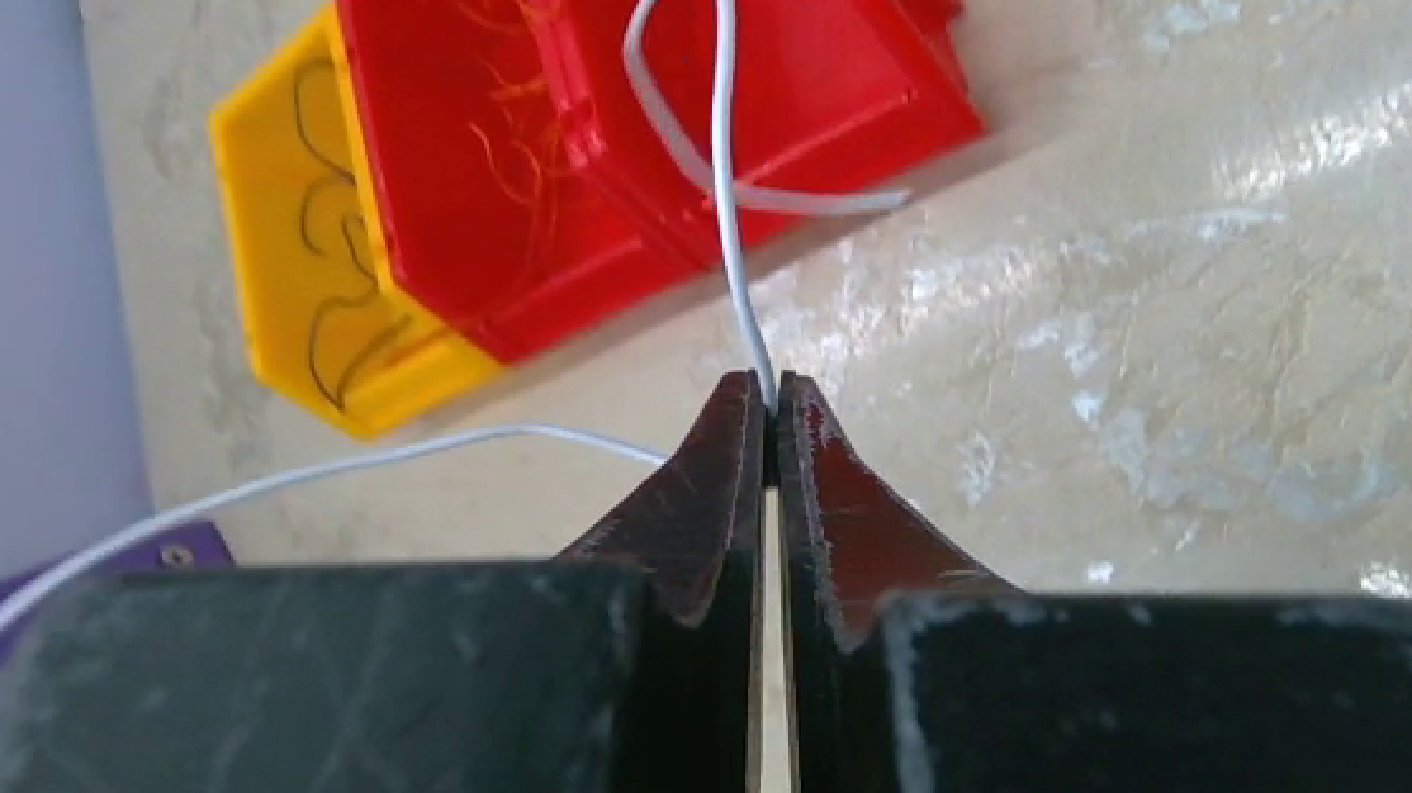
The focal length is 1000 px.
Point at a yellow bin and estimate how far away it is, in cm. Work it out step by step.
Position in the image: (338, 335)
Edge pixels: (245, 85), (402, 422)
Size in the image = √((402 - 245)² + (422 - 85)²) = 372 px
Physical size ≈ 18.2 cm
Distance from the camera = focal length × physical size / size in the image = 1000 × 18.2 / 372 = 48.9 cm
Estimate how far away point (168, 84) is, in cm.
69.9
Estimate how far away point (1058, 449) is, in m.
0.33
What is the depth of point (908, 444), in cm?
36.3
